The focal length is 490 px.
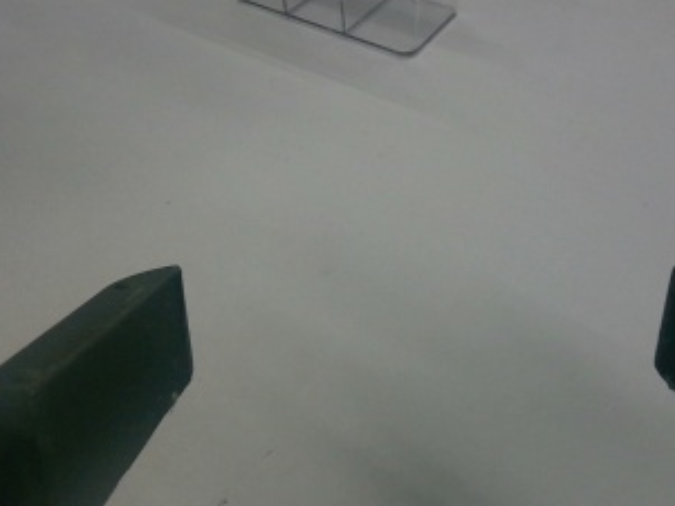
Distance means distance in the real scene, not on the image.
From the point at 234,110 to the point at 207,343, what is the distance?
0.406 ft

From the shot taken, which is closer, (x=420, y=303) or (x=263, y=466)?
(x=263, y=466)

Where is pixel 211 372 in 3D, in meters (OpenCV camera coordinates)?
(-0.040, 0.039, 0.162)

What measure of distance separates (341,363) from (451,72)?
0.168 metres

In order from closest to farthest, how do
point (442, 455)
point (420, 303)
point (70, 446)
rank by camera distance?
point (70, 446)
point (442, 455)
point (420, 303)

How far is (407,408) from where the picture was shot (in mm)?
150

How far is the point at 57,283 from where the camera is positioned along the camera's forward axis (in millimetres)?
187

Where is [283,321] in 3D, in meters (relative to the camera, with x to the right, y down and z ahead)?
(-0.018, 0.024, 0.171)

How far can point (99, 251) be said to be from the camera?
0.640 ft

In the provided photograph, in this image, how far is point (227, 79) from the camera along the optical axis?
0.843 ft

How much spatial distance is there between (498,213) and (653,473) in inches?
4.04

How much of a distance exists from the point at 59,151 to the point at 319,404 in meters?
0.173

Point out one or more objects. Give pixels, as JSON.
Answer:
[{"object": "clear box", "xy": [350, 12]}]

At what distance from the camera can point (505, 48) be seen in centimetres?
25.8

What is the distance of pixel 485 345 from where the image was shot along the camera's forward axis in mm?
159

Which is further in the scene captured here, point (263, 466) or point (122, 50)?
point (122, 50)

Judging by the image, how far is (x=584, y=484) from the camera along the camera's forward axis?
0.132 m

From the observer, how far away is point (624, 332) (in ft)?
0.518
